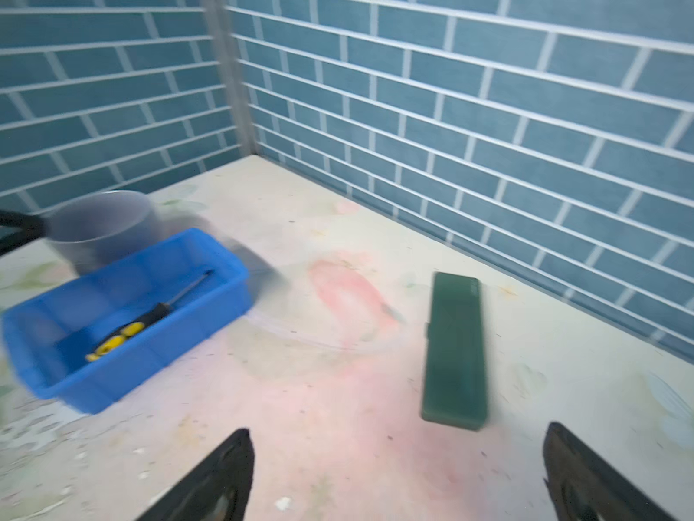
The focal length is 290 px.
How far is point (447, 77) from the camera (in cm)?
41.5
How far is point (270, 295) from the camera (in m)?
0.423
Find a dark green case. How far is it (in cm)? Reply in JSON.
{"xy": [454, 400], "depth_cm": 31.3}
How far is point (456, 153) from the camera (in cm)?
46.8
